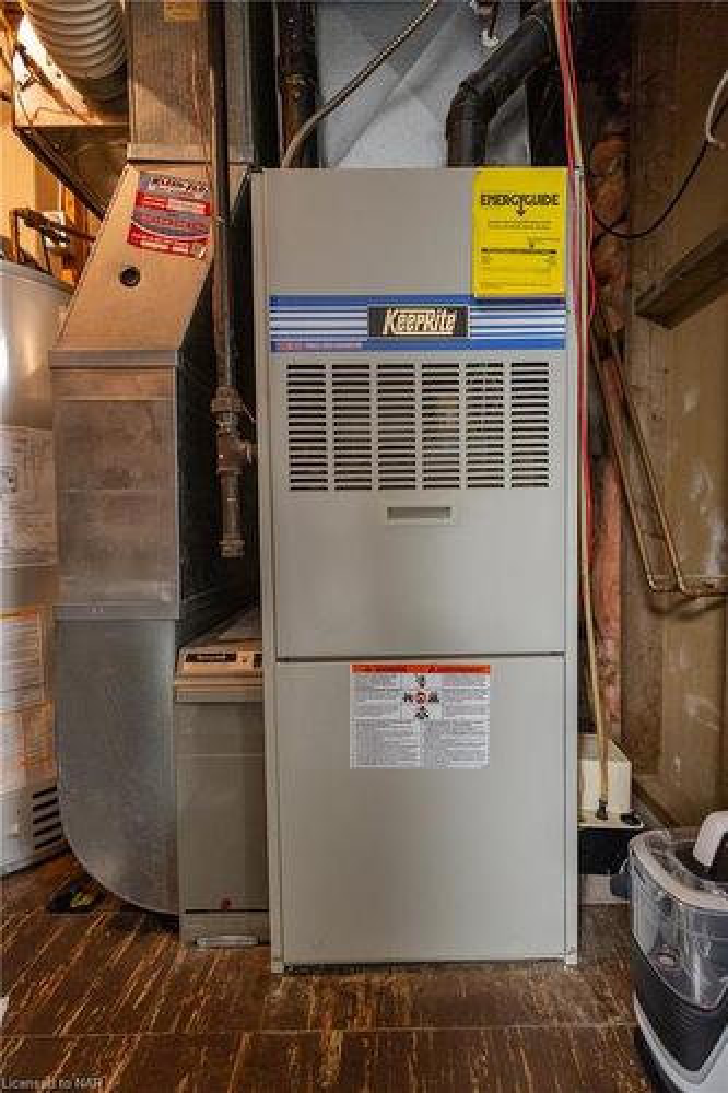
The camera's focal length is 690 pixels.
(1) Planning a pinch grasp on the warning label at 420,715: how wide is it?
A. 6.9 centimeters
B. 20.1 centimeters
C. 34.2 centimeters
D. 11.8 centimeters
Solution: B.
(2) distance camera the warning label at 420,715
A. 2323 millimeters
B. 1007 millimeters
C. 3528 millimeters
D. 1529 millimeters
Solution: B.
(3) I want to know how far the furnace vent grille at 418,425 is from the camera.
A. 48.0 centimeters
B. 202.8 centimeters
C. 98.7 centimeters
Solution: C.
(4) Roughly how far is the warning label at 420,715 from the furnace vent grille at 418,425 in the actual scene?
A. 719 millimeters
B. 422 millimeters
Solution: B.
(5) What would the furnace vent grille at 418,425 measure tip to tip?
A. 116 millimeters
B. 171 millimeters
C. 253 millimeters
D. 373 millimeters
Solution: D.
